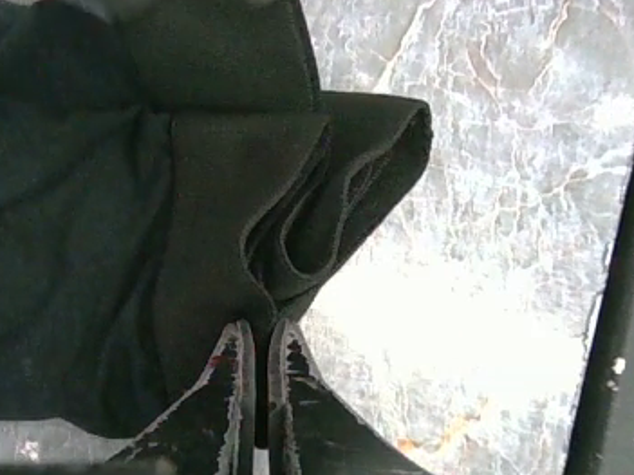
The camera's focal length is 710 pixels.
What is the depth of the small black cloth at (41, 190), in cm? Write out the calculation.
Real size ~ 9.8 cm
Opposite edges: (20, 418), (60, 1)
Size in pixels = sqrt((60 - 20)**2 + (418 - 1)**2) = 419 px
Depth = focal length * real size / size in pixels = 710 * 9.8 / 419 = 16.6 cm
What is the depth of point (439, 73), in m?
0.193
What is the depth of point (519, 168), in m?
0.189
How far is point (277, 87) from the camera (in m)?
0.156
